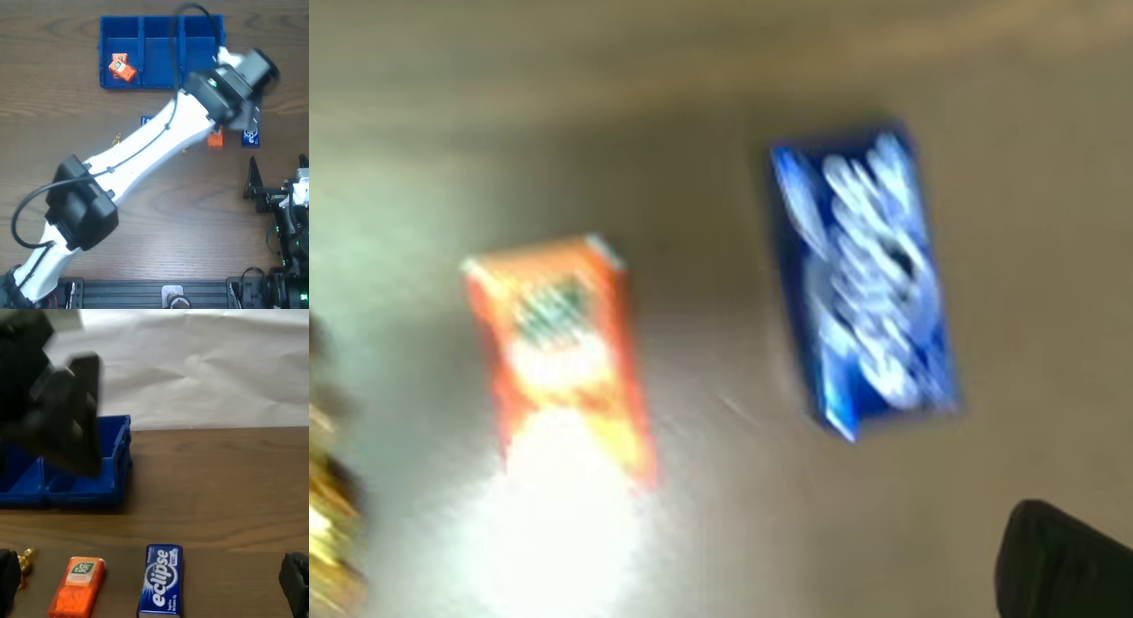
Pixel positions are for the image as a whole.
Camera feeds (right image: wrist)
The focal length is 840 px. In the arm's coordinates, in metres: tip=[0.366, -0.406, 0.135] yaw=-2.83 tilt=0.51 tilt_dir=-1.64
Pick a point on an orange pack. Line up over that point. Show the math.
Orange pack: at (557, 356)
Going straight down, the gripper lands at: (533, 383)
Offset right in the image ~ 0.006 m
Offset up in the image ~ 0.006 m
Image right, in the arm's axes = (cos(yaw), sin(yaw)) = (cos(-2.83), sin(-2.83)) = (-0.952, -0.307)
Image up, in the arm's axes = (-sin(yaw), cos(yaw)) = (0.307, -0.952)
Move = offset right * image right + offset up * image up = 0.006 * (-0.952, -0.307) + 0.006 * (0.307, -0.952) = (-0.004, -0.008) m
New position = tip + move = (0.366, -0.406) + (-0.004, -0.008) = (0.362, -0.414) m
Distance to move = sqrt((-0.004)**2 + (-0.008)**2) = 0.009 m
Already lined up (within 0.02 m)? 0.009 < 0.02, so yes
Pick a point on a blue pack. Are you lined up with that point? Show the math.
Blue pack: at (866, 279)
Going straight down, the gripper lands at: (533, 383)
Offset right in the image ~ 0.083 m
Offset up in the image ~ 0.028 m
Image right, in the arm's axes = (cos(yaw), sin(yaw)) = (cos(-2.83), sin(-2.83)) = (-0.952, -0.307)
Image up, in the arm's axes = (-sin(yaw), cos(yaw)) = (0.307, -0.952)
Move = offset right * image right + offset up * image up = 0.083 * (-0.952, -0.307) + 0.028 * (0.307, -0.952) = (-0.070, -0.052) m
New position = tip + move = (0.366, -0.406) + (-0.070, -0.052) = (0.296, -0.458) m
Distance to move = sqrt((-0.070)**2 + (-0.052)**2) = 0.087 m
Lined up (within 0.02 m)? 0.087 >= 0.02, so no
